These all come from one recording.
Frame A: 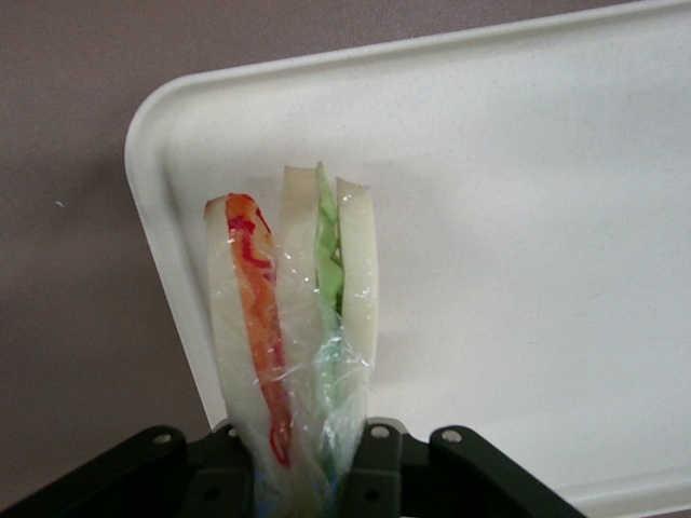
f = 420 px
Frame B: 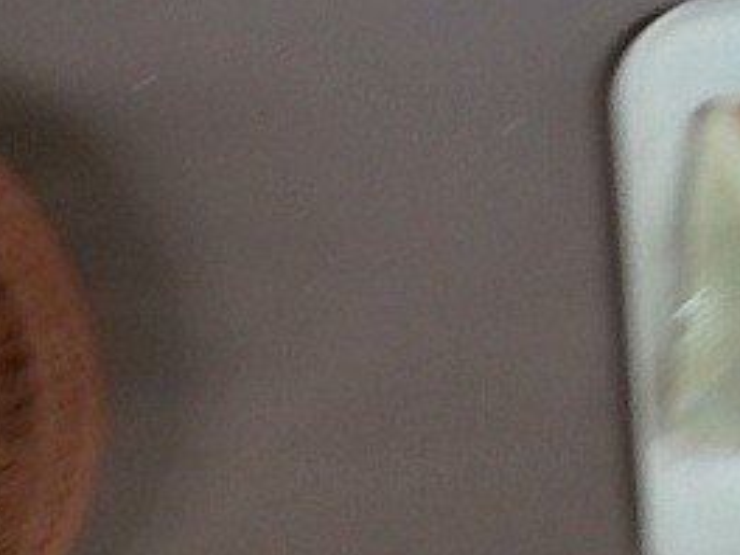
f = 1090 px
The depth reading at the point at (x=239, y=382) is 18.9in.
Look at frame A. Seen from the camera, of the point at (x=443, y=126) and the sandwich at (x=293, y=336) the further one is the point at (x=443, y=126).
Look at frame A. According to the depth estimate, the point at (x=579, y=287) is 8.0in from the camera.
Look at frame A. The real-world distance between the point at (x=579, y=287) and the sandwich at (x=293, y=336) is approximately 6.3in.
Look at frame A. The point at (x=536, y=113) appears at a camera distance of 6.9in.
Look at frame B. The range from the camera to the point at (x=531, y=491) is 20.0in.
